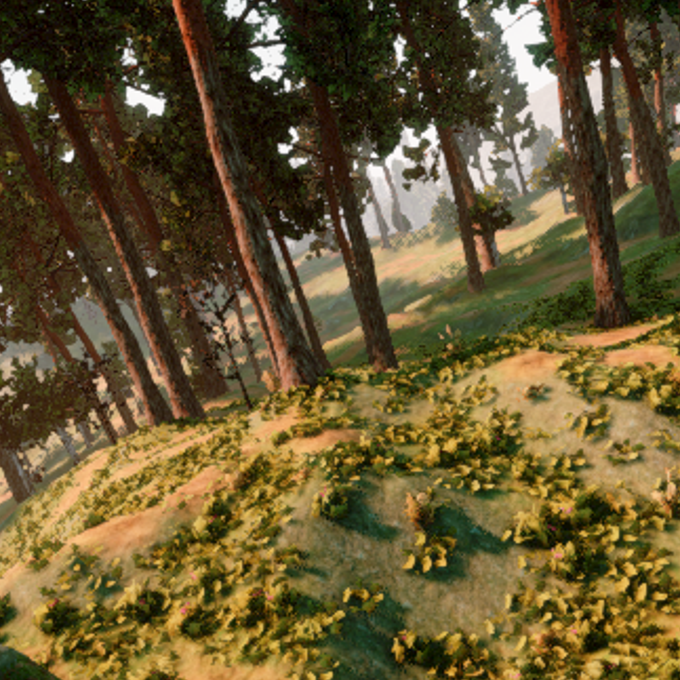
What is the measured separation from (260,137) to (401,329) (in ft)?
48.0

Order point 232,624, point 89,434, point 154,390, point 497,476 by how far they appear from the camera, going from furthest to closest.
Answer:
point 89,434 > point 154,390 > point 497,476 > point 232,624

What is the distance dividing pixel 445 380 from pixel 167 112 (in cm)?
2778

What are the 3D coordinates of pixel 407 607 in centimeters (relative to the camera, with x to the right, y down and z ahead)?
(110, 444, 1059)

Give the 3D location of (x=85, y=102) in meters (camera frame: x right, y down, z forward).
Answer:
(-23.06, -20.77, 63.75)

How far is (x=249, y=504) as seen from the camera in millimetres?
12658

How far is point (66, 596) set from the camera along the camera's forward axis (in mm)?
11437

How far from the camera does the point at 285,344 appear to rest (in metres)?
16.6

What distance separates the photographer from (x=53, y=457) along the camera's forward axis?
7688cm

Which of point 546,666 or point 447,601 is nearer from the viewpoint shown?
point 546,666

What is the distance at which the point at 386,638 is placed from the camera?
10.1 metres

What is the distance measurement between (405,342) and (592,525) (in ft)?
100

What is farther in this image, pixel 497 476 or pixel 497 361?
pixel 497 361

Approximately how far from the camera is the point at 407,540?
11.5 meters

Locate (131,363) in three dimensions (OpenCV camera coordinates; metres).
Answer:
(-8.30, 1.08, 26.58)

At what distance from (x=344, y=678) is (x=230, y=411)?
25540mm

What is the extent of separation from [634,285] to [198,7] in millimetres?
19228

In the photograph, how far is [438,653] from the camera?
389 inches

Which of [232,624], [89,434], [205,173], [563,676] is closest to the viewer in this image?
[563,676]

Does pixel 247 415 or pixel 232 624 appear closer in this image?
pixel 232 624

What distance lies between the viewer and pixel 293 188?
3910 cm

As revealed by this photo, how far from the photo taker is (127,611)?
1085 centimetres

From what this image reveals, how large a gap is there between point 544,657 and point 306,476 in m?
5.22
